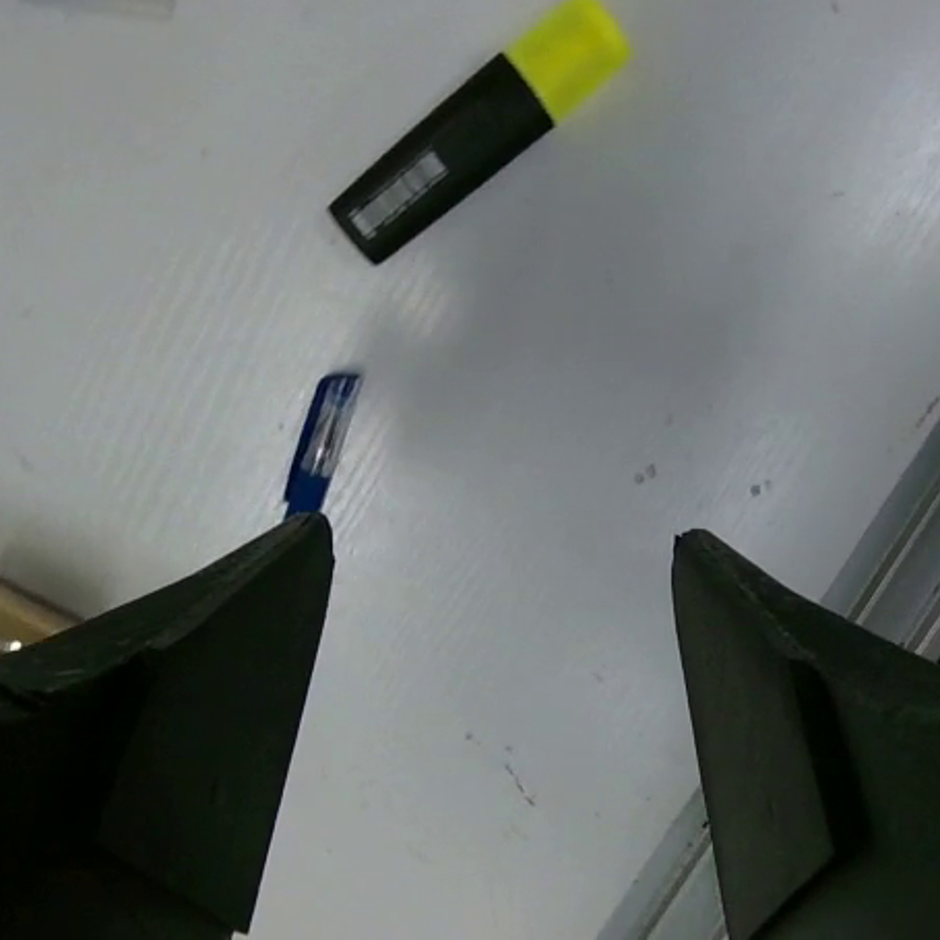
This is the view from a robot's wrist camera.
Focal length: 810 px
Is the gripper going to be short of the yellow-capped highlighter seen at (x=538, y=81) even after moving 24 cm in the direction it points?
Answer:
No
